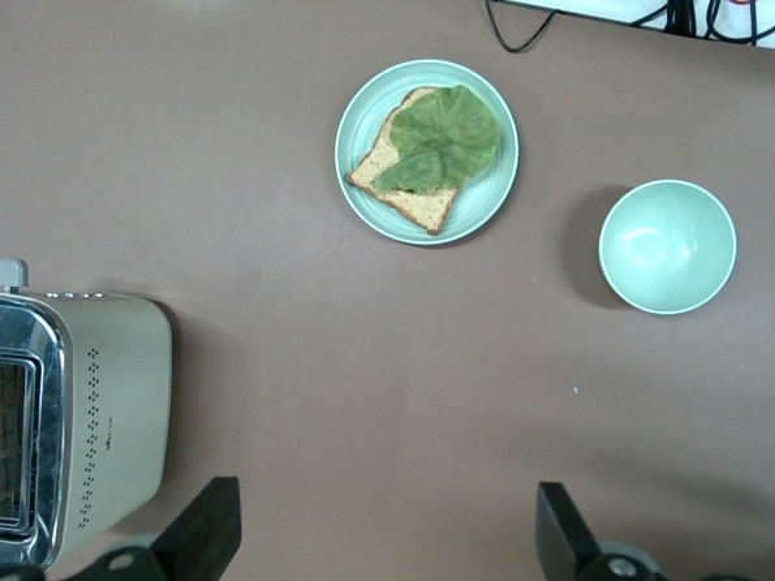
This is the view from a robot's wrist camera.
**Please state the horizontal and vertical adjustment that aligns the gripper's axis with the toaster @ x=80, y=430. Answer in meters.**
0.290 meters left, 0.061 meters down.

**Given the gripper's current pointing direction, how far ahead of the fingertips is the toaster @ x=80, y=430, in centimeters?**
About 27.2 centimeters.

